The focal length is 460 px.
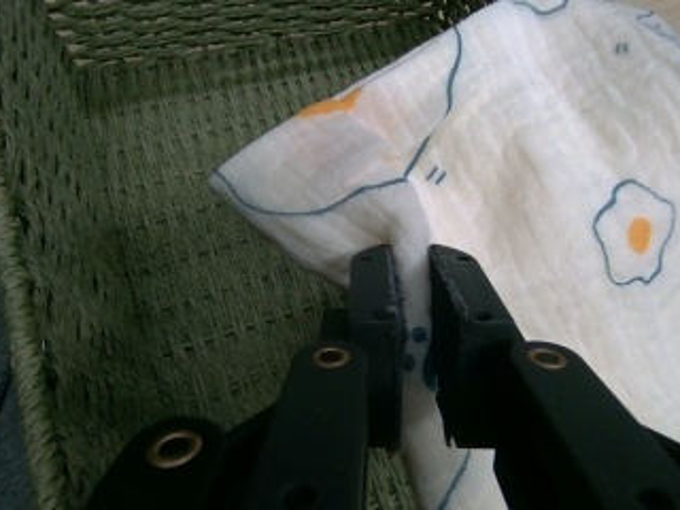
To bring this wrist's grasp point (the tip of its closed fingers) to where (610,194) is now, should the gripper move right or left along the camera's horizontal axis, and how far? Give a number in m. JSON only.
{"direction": "right", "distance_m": 0.051}

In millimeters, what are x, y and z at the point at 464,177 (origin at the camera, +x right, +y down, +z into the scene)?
(29, -18, 106)

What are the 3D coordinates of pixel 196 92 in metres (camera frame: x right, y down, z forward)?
(-0.092, -0.105, 0.300)

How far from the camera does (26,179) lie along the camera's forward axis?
15.9 cm

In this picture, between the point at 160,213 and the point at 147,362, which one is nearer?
the point at 147,362

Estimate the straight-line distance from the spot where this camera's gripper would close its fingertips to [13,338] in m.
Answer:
0.102

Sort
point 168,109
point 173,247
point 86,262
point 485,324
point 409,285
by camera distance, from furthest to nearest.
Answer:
point 168,109 > point 173,247 > point 86,262 > point 409,285 > point 485,324

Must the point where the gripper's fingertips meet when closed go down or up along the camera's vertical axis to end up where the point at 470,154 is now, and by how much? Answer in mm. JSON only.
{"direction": "up", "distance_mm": 31}

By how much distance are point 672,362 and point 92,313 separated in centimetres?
18.5

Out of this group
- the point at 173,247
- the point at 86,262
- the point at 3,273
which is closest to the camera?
the point at 3,273

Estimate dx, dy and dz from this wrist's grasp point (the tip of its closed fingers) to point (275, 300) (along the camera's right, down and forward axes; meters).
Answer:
(-0.052, 0.018, 0.138)

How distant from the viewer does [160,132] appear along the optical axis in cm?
28.6

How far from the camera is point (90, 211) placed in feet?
0.734

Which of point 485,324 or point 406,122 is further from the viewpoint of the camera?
point 406,122

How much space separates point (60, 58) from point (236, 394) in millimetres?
209

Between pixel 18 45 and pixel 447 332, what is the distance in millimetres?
218

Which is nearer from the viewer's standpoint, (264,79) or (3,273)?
(3,273)

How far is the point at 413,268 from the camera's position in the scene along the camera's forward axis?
0.094 metres

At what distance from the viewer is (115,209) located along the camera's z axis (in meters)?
0.263

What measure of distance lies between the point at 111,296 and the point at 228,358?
0.063 m

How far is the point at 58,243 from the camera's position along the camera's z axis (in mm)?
166

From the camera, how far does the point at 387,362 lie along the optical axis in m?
0.076

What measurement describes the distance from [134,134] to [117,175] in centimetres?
2.9

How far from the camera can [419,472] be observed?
0.269 feet

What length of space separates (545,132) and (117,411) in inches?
6.58

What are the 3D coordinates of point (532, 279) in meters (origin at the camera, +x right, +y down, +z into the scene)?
(0.044, 0.006, 0.101)

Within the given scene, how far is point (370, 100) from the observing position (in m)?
0.103
